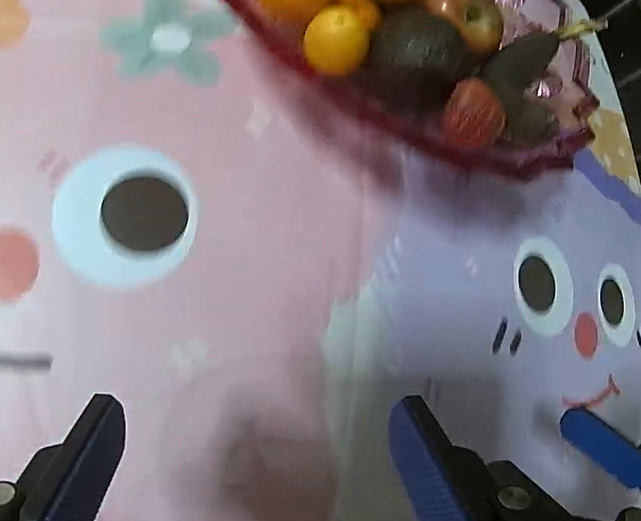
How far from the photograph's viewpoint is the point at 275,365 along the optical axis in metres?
0.211

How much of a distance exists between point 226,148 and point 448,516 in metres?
0.194

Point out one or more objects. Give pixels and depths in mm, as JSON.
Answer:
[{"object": "strawberry-like red fruit", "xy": [473, 112], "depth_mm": 194}, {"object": "avocado", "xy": [417, 47], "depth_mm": 197}, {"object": "apple", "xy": [466, 7], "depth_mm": 241}, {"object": "dark long fruit", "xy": [518, 68], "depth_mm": 248}]

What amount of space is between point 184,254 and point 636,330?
0.370 meters

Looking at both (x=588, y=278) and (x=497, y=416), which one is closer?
(x=497, y=416)

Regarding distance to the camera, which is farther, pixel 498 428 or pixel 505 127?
pixel 498 428

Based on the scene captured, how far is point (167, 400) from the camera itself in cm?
18.9

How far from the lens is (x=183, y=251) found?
0.675ft

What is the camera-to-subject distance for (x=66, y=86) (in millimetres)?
199

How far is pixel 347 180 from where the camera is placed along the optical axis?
24.7 centimetres

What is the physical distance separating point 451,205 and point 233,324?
14.9 cm

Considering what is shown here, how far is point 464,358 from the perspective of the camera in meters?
0.253

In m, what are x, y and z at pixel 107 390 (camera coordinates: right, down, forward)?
(-0.091, 0.056, 0.180)

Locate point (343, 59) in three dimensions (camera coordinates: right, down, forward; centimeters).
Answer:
(1.3, -9.4, 20.4)

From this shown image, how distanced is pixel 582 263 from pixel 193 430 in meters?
0.295

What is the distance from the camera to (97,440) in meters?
0.088

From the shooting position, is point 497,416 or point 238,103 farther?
point 497,416

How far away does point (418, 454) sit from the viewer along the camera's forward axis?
3.81 inches
